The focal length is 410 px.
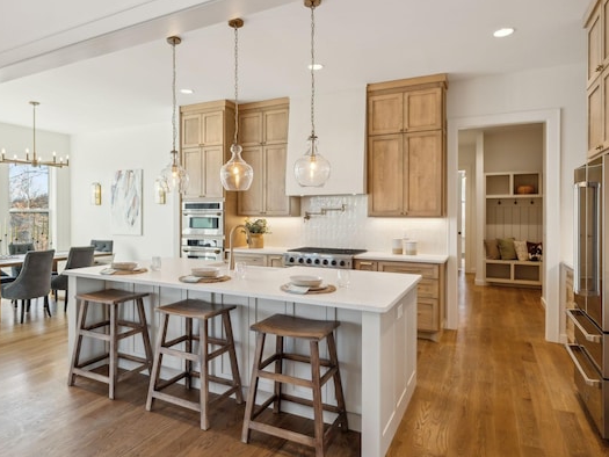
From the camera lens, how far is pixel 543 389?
3240mm

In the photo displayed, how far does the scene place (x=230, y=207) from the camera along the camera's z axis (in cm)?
556

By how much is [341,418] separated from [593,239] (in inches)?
72.9

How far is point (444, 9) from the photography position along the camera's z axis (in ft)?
10.1

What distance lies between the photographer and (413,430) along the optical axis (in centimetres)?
258

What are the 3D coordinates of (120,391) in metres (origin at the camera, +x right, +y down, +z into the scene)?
(-1.39, 1.23, 3.01)

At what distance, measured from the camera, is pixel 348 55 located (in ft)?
12.8

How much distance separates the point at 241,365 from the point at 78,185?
634cm

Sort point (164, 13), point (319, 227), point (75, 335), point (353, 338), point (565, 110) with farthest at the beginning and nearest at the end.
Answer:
point (319, 227)
point (565, 110)
point (75, 335)
point (353, 338)
point (164, 13)

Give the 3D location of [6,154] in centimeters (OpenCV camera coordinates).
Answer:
(-496, -123, 649)

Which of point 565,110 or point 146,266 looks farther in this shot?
point 565,110

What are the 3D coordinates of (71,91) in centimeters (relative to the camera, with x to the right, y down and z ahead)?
(-289, -170, 486)

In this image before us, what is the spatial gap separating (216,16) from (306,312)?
181 centimetres

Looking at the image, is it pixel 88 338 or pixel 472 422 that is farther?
pixel 88 338

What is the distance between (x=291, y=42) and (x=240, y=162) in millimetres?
1294

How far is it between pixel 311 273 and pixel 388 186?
216 cm

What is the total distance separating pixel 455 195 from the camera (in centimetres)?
482

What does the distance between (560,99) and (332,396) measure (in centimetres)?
392

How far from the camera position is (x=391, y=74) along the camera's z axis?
4.50 meters

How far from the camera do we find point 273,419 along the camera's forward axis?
2645mm

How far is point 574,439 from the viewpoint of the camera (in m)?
2.54

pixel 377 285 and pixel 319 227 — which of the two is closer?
pixel 377 285

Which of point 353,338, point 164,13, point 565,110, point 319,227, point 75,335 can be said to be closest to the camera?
point 164,13
